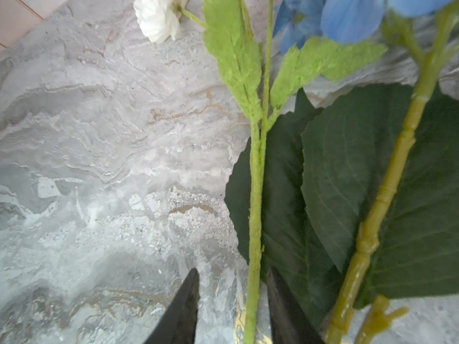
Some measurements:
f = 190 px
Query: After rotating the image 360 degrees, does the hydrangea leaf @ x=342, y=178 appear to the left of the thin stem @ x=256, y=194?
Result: No
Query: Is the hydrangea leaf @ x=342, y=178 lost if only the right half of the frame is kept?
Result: No
